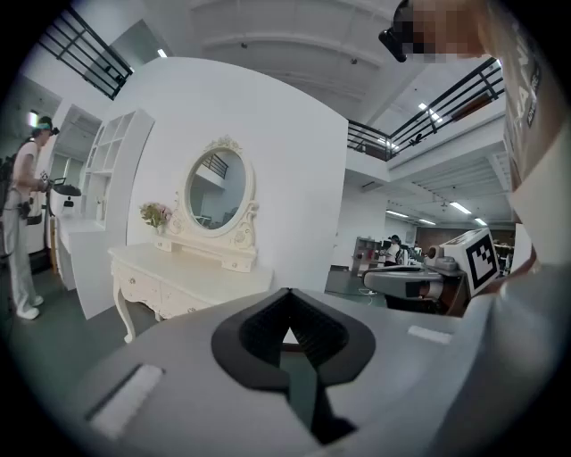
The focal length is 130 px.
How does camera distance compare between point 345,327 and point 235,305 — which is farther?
point 235,305

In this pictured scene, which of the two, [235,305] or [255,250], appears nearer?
[235,305]

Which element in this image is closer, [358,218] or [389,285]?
[389,285]

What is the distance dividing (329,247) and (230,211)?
73.9 centimetres

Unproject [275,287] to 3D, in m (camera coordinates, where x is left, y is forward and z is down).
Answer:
(0.088, 0.903, 0.443)

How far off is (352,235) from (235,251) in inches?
148.27

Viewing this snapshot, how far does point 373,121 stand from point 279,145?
4.10 m

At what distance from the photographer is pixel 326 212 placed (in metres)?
0.93

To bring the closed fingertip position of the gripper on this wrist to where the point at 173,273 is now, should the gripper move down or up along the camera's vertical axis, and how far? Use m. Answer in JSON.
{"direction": "down", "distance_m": 0.170}

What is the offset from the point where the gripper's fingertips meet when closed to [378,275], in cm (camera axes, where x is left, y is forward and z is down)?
(-11.1, 4.1, 1.2)

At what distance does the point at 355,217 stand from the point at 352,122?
8.823ft

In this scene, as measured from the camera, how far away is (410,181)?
7.377 feet

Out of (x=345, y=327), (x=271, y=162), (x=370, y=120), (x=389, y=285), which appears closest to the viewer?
(x=345, y=327)

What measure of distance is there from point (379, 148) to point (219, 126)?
150.62 inches

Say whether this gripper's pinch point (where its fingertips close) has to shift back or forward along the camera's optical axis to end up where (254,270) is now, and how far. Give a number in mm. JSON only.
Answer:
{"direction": "forward", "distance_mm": 689}

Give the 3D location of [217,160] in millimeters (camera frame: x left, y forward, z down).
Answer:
(510, 857, -474)

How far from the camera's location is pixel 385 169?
272.1 centimetres

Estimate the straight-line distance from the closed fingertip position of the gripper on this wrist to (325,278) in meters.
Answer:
0.94

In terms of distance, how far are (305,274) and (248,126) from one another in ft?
3.83

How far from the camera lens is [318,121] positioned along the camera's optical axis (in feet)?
2.98

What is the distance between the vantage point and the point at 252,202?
82.8 centimetres

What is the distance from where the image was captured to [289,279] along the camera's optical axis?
91.4cm

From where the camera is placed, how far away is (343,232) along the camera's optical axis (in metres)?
3.78

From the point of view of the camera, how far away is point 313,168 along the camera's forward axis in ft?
2.99

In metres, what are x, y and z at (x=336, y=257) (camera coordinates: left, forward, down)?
(-1.439, 3.757, 0.937)

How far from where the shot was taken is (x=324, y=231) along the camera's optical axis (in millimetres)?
934

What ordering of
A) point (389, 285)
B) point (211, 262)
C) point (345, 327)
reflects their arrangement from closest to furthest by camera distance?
point (345, 327) < point (389, 285) < point (211, 262)
